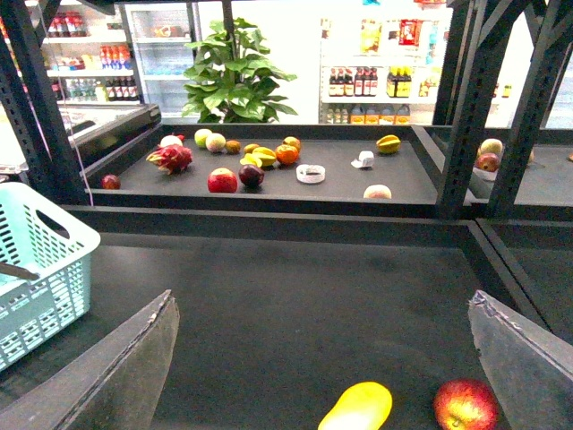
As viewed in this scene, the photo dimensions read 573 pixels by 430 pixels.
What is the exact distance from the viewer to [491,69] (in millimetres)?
709

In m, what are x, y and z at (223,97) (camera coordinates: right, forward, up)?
(-0.398, 2.231, 0.765)

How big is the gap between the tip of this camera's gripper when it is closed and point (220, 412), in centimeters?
51.8

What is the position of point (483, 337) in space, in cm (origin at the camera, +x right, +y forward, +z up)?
(5.2, 9.4, -3.1)

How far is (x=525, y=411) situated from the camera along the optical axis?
8.0cm

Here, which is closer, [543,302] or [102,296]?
[543,302]

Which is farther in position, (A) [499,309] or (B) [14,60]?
(B) [14,60]

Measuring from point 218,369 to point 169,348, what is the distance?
0.547 m

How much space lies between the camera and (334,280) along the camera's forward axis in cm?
77.9

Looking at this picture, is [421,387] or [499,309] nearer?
[499,309]

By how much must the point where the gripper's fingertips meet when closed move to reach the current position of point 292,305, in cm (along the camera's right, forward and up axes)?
(0.3, 61.8, -15.2)

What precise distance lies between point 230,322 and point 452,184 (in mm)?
597

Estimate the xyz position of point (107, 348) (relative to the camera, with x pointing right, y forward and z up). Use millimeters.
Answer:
(-37, 73, -26)

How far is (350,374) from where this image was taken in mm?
584

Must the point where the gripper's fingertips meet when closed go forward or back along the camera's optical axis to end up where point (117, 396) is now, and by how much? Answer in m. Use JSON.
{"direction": "back", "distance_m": 0.032}

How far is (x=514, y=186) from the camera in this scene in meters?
0.841

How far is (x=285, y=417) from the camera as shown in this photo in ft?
1.723

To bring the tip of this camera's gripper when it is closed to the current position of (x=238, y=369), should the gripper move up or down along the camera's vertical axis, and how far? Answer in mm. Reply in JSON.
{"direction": "down", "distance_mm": 229}

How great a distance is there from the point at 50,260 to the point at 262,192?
24.07 inches

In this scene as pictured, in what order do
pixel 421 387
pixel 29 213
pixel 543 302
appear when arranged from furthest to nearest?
pixel 29 213 → pixel 543 302 → pixel 421 387

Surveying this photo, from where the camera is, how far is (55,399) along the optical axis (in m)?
0.060

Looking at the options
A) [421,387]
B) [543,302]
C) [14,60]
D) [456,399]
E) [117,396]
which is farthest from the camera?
[14,60]

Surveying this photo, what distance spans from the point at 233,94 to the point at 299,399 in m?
2.038

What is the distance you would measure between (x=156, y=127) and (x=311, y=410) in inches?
53.05

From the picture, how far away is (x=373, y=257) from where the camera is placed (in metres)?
0.844

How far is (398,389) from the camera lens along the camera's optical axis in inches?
21.94
